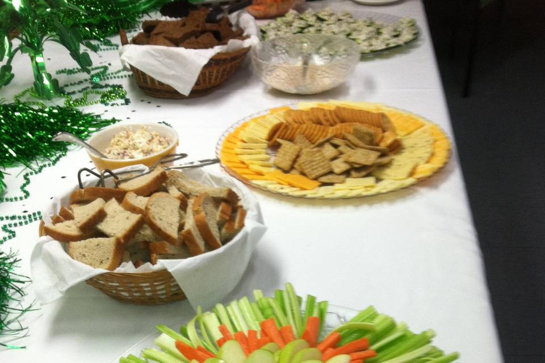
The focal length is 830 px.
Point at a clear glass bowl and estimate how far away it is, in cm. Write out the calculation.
Location: (305, 62)
Endpoints: (252, 63), (358, 60)
Span in the image = √((358 - 252)² + (63 - 60)²) = 106 px
True span ≈ 22.7 cm
Depth = focal length × true span / span in the image = 830 × 22.7 / 106 = 177.7 cm
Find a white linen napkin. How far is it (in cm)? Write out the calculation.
Location: (187, 272)
Endpoints: (32, 269), (256, 243)
Span in the image = √((256 - 32)² + (269 - 243)²) = 226 px
True span ≈ 30.3 cm
Depth = focal length × true span / span in the image = 830 × 30.3 / 226 = 111.3 cm
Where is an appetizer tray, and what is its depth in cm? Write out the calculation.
Location: (327, 135)
Endpoints: (216, 150), (449, 148)
Span in the image = √((449 - 216)² + (150 - 148)²) = 233 px
True span ≈ 41.1 cm
Depth = focal length × true span / span in the image = 830 × 41.1 / 233 = 146.4 cm
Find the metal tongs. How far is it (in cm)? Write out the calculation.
Location: (143, 171)
Endpoints: (78, 180), (218, 159)
Span in the image = √((218 - 78)² + (180 - 159)²) = 142 px
True span ≈ 22.3 cm
Depth = focal length × true span / span in the image = 830 × 22.3 / 142 = 130.3 cm
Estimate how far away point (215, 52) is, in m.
1.694
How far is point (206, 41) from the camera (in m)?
1.749
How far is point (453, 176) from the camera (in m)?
1.433
